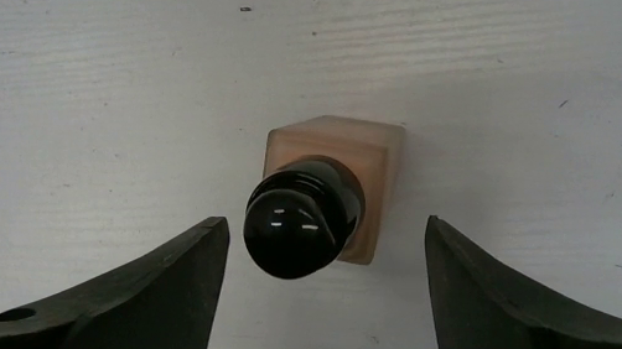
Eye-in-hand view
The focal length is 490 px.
1. Need the left-right offset of the black cap near x=302, y=209 wrt the fingertips. Report lengths in mm.
left by 2 millimeters
